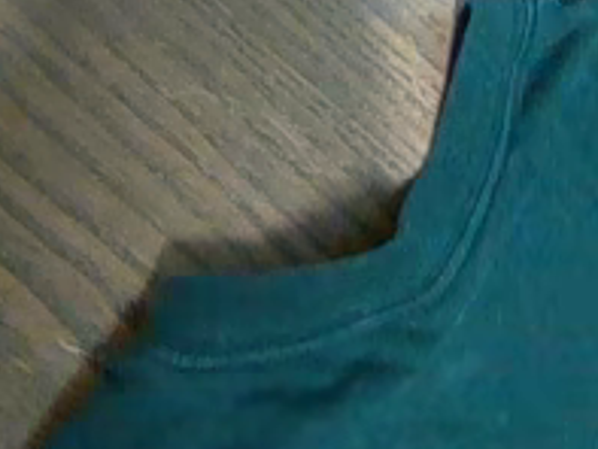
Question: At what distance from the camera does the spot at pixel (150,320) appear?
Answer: 25.4 cm.

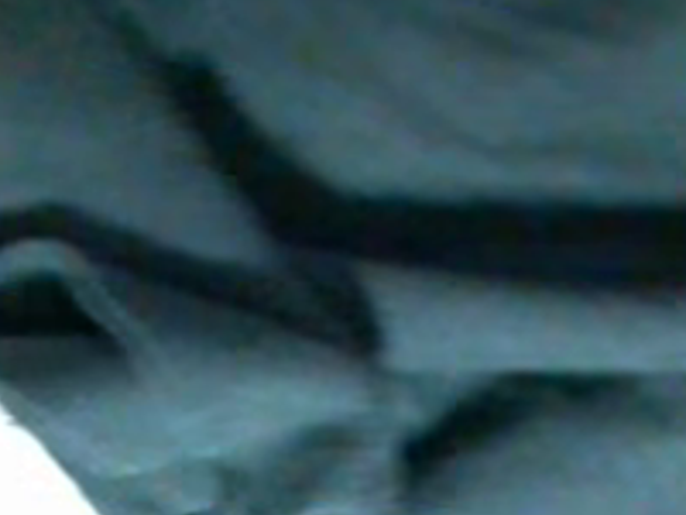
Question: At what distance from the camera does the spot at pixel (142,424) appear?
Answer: 16.3 cm.

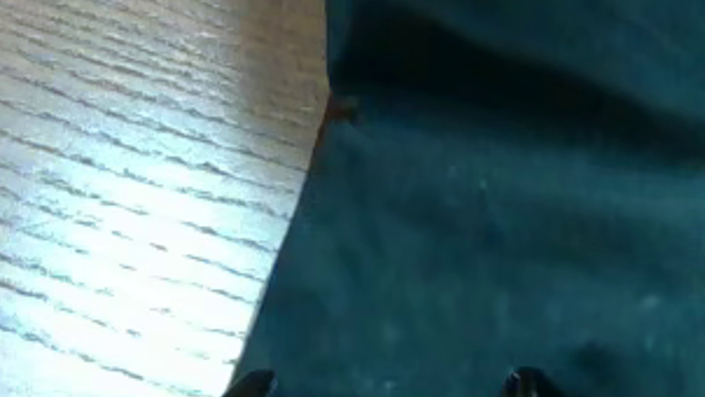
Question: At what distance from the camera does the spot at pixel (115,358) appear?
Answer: 17.8 cm.

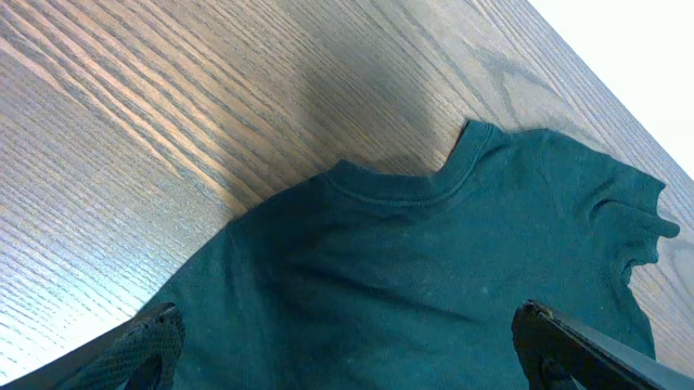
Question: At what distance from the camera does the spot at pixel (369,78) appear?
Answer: 27.9 cm.

